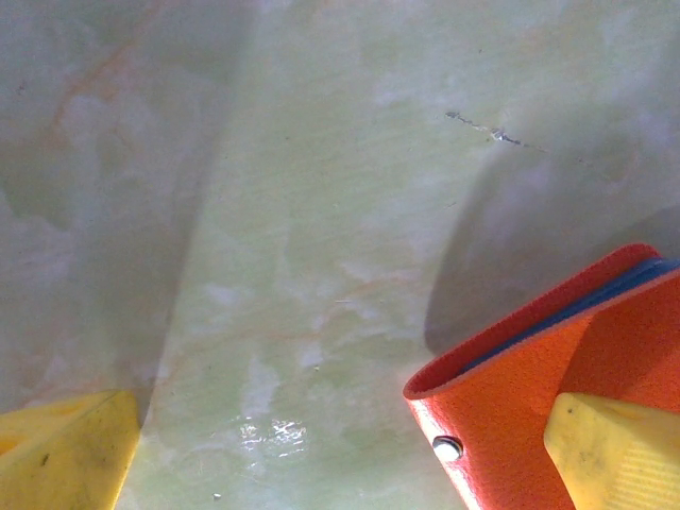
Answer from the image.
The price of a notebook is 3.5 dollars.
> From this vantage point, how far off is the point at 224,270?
Approximately 92 millimeters
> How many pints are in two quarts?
There are four pints in two quarts.
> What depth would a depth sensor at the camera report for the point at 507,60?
Approximately 90 millimeters
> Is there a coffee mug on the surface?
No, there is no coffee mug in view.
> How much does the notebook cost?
The notebook costs 3.5 dollars.
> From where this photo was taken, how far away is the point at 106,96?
Approximately 85 millimeters
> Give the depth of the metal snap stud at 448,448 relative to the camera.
Approximately 88 millimeters
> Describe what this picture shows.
A folded orange item with a metal stud and a blue layer inside sits on a pale green marbled surface, with two yellow gripper fingers at the bottom edge.
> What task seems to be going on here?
A gripper seems to be picking up or handling a folded orange item.
